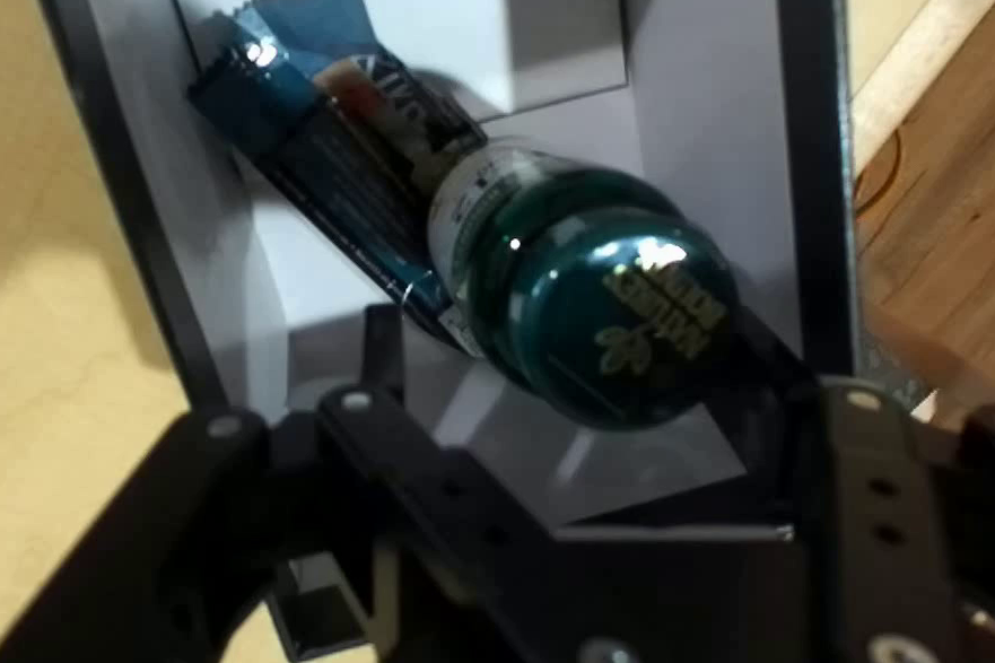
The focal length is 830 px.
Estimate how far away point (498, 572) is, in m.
0.08
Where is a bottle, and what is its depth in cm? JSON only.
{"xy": [587, 279], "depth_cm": 14.2}
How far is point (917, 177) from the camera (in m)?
1.10
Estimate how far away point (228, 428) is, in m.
0.11
